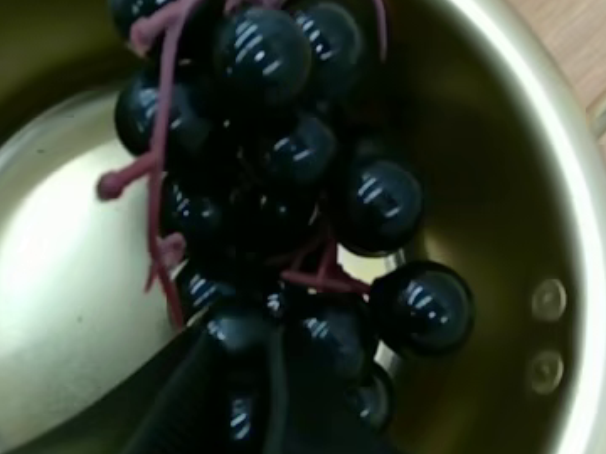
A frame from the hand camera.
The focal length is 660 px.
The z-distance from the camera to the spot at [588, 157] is 12.9 cm.
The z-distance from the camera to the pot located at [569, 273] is 13.0 cm.
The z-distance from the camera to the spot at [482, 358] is 14.7 cm.
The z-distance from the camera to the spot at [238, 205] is 12.1 cm.
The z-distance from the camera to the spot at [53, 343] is 15.9 cm.
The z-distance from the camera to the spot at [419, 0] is 13.0 cm.
